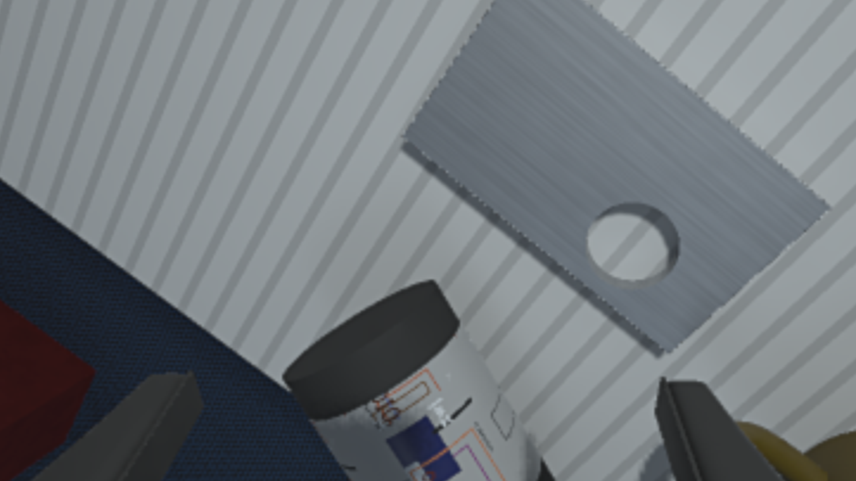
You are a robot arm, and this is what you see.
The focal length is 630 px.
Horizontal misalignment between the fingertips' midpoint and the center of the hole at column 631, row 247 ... 0.033 meters
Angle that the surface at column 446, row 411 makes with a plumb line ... 39 degrees
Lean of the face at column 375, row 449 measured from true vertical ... 88 degrees
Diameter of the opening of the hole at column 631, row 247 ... 0.029 meters
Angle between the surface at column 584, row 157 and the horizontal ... 0 degrees
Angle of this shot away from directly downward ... 26 degrees
